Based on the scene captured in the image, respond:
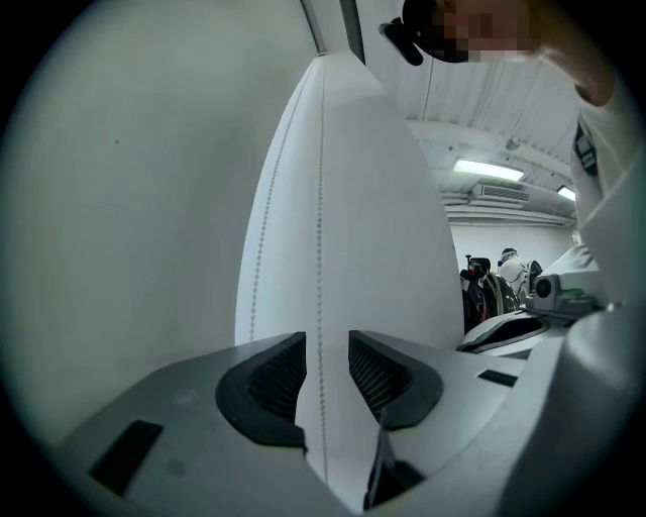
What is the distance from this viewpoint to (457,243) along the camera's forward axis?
2.29 m

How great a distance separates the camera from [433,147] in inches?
56.39

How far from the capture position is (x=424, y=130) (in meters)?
1.17

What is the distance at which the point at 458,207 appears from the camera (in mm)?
2075

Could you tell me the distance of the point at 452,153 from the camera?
1.42 meters

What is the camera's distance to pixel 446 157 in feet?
4.92

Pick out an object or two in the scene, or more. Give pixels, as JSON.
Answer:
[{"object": "long white ceiling strip lamp", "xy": [489, 168]}]
